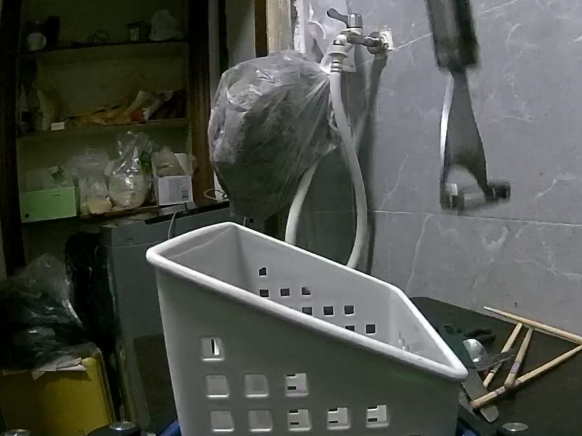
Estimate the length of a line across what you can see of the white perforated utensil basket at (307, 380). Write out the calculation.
True span ~ 7.0 cm
Edges: (172, 385), (461, 384)
Span in pixels = sqrt((461 - 172)**2 + (385 - 384)**2) = 289 px
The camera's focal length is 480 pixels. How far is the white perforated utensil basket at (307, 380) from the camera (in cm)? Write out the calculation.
Depth = focal length * true span / span in pixels = 480 * 7.0 / 289 = 11.6 cm
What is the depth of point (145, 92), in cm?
189.2
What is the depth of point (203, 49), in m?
1.895
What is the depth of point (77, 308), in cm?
168.8
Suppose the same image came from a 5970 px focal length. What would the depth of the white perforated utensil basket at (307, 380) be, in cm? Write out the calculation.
Depth = focal length * true span / span in pixels = 5970 * 7.0 / 289 = 144.6 cm
